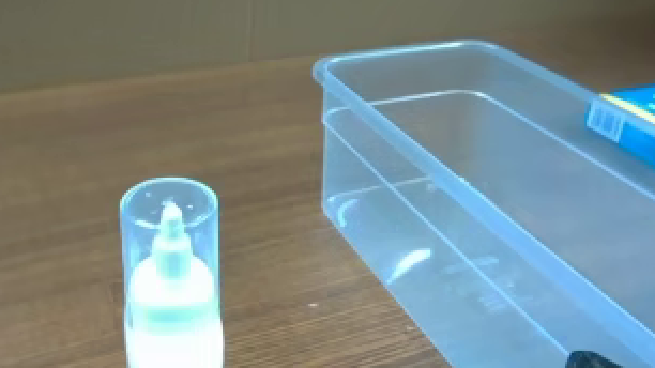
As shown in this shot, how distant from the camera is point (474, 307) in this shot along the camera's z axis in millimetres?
323

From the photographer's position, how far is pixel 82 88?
1.925 feet

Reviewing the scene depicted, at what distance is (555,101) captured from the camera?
41.7 cm

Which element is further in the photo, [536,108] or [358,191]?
[536,108]

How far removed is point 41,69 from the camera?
572 millimetres

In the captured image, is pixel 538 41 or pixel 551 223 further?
pixel 538 41

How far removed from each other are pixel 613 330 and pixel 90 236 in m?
0.290

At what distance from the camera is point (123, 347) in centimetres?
34.0

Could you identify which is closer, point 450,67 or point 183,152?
point 450,67

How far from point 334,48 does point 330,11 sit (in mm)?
40

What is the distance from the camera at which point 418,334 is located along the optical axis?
370 millimetres

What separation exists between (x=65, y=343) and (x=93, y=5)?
0.333m

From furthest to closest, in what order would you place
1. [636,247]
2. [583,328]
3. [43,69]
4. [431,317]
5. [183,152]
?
[43,69], [183,152], [636,247], [431,317], [583,328]

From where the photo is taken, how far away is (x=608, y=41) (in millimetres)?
784

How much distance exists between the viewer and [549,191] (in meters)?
0.433

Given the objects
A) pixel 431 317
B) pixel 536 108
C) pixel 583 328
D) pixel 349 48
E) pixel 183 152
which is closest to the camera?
pixel 583 328

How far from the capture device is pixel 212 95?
1.950 feet

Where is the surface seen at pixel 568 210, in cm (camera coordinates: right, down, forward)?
(13.6, 1.4, 42.4)

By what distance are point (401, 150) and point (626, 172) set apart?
5.18 inches

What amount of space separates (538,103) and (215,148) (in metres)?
0.227

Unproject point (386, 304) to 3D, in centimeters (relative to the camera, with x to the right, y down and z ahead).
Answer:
(3.0, 6.5, 38.9)

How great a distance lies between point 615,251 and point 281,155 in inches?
8.93

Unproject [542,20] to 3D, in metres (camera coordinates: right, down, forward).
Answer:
(0.239, -0.186, 0.816)
